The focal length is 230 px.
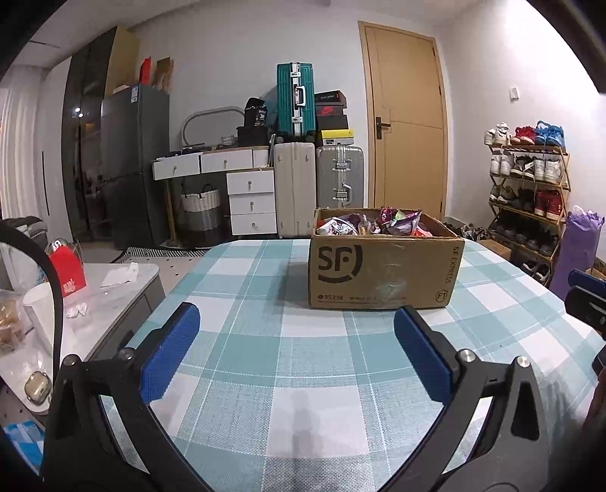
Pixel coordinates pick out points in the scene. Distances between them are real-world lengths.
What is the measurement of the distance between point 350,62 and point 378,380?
115.88 inches

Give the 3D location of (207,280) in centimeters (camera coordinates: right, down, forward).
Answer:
(-17.6, 8.5, 43.5)

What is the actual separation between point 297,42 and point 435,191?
8.387 feet

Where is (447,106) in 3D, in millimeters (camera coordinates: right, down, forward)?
(2080, -1809, 2327)

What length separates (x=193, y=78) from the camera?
6.426 feet

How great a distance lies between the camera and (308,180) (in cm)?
191.6

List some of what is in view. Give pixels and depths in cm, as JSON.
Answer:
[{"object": "SF cardboard box", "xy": [384, 271], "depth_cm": 29.6}]

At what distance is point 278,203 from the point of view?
6.506 feet

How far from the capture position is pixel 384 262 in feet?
0.96

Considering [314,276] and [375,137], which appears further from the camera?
[375,137]

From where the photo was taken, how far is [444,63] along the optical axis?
2089 millimetres

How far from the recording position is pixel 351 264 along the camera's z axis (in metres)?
0.31

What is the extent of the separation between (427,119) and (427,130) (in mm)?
154

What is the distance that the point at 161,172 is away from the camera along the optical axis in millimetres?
1808

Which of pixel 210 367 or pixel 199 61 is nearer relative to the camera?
pixel 210 367

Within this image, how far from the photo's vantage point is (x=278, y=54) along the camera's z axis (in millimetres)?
1971

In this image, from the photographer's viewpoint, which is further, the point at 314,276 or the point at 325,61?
the point at 325,61

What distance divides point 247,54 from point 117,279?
251.6 cm
